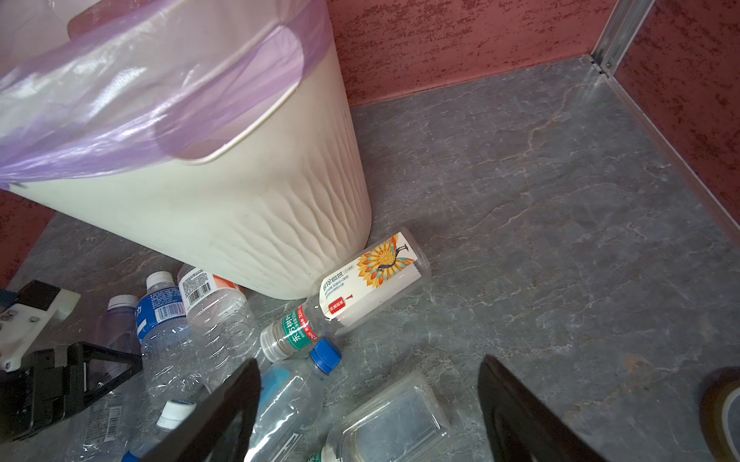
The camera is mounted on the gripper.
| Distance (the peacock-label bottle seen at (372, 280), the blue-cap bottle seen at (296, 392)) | 0.124 metres |
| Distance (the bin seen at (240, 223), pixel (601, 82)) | 0.559 metres |
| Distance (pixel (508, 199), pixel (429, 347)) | 0.215 metres |
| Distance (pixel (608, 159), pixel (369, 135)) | 0.353 metres |
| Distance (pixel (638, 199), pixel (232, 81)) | 0.447 metres |
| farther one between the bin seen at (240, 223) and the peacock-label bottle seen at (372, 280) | The peacock-label bottle |
